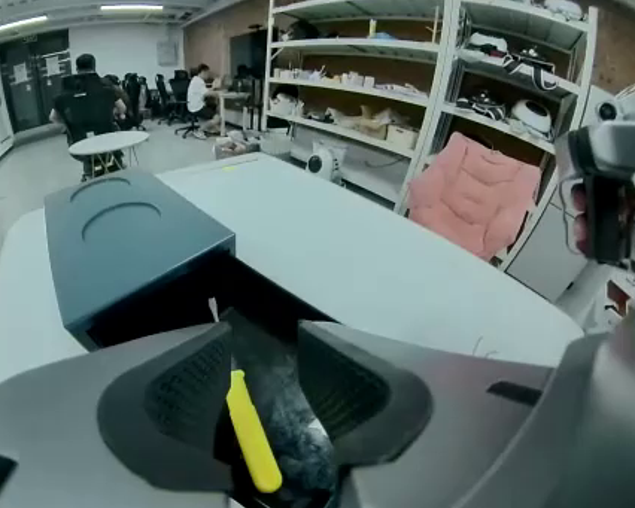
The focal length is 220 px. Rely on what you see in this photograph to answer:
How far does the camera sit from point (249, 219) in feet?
1.108

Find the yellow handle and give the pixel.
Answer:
[252, 432]

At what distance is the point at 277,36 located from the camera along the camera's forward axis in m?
2.051

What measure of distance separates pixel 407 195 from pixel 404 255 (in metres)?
1.879

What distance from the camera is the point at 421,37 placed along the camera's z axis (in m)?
1.636

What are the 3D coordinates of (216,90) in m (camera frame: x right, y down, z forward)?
(-1.788, -3.094, 3.257)

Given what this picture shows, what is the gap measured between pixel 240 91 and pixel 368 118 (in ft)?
9.165

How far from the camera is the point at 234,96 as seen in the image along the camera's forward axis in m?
3.132

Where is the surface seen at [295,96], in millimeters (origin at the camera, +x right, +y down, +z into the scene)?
(-214, -2214, 2708)

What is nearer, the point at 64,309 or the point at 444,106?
the point at 64,309

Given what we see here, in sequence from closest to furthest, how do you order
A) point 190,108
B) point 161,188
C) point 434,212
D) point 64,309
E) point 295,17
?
1. point 64,309
2. point 161,188
3. point 434,212
4. point 295,17
5. point 190,108

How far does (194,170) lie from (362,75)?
2.729m

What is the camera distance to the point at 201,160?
98.92 inches

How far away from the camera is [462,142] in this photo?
140.7 centimetres

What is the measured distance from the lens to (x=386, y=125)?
73.09 inches

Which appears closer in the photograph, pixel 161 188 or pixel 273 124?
pixel 161 188

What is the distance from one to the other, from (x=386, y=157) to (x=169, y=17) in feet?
20.377

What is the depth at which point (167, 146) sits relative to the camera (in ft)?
8.983
